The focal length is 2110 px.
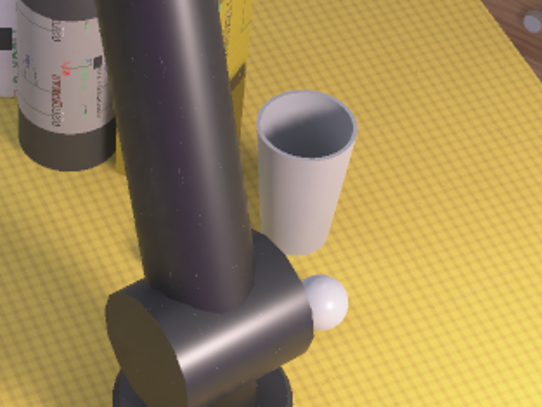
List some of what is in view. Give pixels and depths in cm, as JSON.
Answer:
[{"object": "cup", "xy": [302, 182], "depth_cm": 147.2}, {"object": "ball", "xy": [326, 300], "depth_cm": 146.5}]

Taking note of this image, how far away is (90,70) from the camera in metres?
1.511

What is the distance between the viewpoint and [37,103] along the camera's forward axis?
153.9 cm

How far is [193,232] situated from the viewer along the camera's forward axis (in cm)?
127.3

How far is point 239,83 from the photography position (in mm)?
1554

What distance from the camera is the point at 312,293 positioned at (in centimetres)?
146.7

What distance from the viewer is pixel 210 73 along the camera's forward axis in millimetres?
1228

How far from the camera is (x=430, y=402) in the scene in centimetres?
145.5

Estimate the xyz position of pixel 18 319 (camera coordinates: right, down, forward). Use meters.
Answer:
(-0.176, 0.081, 1.480)

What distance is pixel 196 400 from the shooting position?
130.7cm
